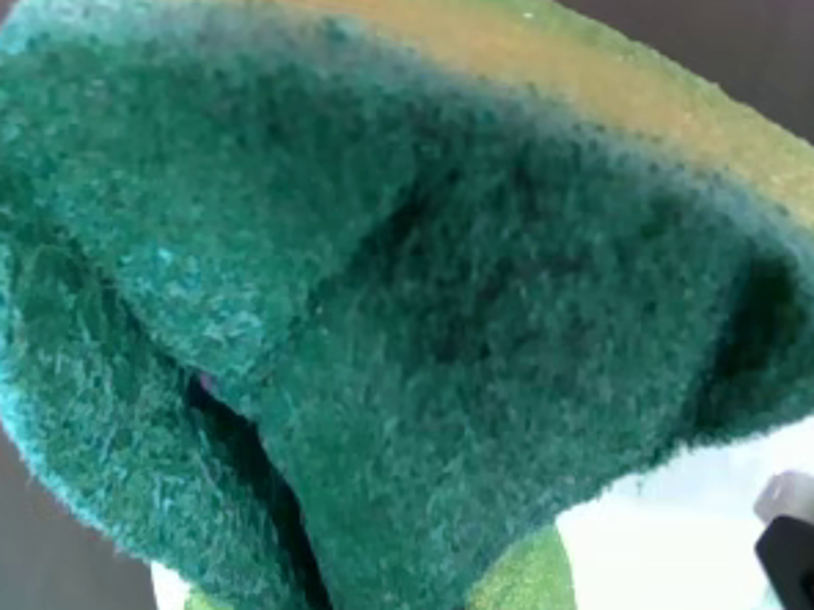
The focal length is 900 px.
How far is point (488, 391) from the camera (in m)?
0.068
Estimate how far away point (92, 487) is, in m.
0.071
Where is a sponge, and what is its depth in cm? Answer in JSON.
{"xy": [405, 259], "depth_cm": 6.5}
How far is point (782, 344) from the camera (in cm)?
6.5
